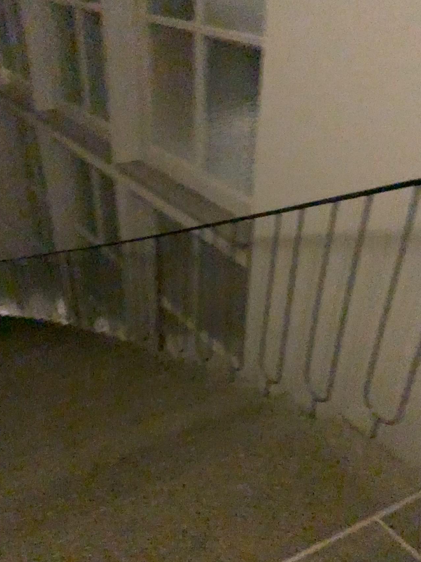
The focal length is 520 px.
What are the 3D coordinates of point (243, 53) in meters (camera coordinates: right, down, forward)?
(0.17, -1.16, 2.68)

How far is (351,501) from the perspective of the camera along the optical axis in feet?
5.08

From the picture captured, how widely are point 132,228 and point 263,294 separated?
5.97 ft

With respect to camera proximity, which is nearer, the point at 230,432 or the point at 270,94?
the point at 230,432

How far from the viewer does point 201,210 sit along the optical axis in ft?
10.9

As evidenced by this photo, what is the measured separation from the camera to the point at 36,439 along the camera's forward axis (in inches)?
92.2

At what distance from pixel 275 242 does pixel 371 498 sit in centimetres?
129

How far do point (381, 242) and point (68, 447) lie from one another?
1490mm

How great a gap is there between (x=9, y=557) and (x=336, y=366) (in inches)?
61.4

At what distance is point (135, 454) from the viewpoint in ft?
6.33

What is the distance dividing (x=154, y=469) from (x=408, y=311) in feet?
3.71

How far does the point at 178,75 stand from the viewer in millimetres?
3314

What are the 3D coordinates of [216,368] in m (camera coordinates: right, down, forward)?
(0.03, 0.46, 2.74)

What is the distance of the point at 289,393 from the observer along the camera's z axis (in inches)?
99.5

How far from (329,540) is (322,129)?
1490mm

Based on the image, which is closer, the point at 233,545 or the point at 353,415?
the point at 233,545

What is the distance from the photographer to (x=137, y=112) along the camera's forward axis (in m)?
3.77

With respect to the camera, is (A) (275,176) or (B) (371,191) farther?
(A) (275,176)

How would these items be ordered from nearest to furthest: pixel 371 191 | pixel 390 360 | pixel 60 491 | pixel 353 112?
pixel 371 191 → pixel 60 491 → pixel 353 112 → pixel 390 360

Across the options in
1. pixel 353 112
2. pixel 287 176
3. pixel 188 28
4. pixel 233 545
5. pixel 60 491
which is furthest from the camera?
pixel 188 28

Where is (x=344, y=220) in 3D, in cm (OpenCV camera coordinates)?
(56, -25, 219)

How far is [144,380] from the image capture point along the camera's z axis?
9.53 feet

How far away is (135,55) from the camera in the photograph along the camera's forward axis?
359 cm
